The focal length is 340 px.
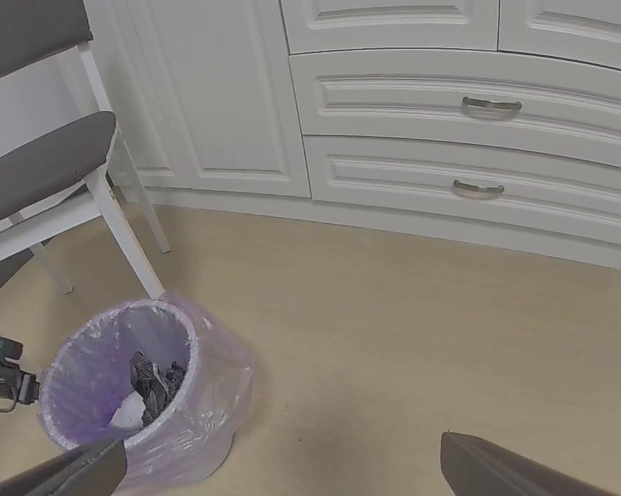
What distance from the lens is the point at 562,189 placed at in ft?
2.067

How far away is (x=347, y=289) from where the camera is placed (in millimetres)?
756

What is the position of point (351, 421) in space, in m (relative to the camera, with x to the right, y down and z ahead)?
(0.072, 0.284, 0.526)

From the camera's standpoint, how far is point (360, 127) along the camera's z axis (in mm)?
720

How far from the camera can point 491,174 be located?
67.7 cm

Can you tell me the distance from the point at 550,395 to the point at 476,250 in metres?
0.387

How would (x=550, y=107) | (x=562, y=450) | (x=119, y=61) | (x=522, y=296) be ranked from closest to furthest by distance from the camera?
(x=562, y=450)
(x=550, y=107)
(x=522, y=296)
(x=119, y=61)

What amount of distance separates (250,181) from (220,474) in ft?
2.382

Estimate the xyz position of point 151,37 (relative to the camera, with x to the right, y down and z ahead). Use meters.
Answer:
(-0.382, -0.533, 0.725)

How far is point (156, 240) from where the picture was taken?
100.9 cm

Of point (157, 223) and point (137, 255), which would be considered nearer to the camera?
point (137, 255)

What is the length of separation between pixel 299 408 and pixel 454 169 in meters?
0.571

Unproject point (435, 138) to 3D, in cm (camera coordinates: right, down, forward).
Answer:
(25.7, -22.5, 67.4)

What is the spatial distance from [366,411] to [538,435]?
0.956 ft

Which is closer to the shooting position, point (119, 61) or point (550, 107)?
point (550, 107)

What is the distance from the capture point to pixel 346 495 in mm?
433

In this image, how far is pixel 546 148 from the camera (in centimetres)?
59.1

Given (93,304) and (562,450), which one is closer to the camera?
(562,450)

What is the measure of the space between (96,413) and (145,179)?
0.879 metres

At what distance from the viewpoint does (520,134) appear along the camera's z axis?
0.596m

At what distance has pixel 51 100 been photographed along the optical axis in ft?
3.381

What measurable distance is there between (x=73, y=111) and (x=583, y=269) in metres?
1.742

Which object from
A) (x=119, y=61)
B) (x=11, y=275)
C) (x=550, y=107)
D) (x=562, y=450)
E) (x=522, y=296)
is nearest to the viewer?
(x=562, y=450)
